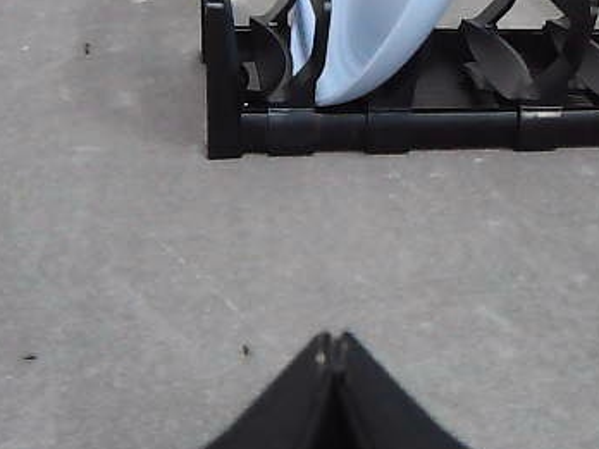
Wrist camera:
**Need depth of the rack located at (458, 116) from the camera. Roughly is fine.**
Close to 15 inches.

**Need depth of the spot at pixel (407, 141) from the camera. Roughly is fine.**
Close to 15 inches.

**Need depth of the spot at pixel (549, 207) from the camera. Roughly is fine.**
Close to 14 inches.

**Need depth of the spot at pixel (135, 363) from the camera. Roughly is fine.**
Close to 11 inches.

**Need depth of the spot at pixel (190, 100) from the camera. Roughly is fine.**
Close to 17 inches.

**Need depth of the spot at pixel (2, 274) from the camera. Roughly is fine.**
Close to 12 inches.

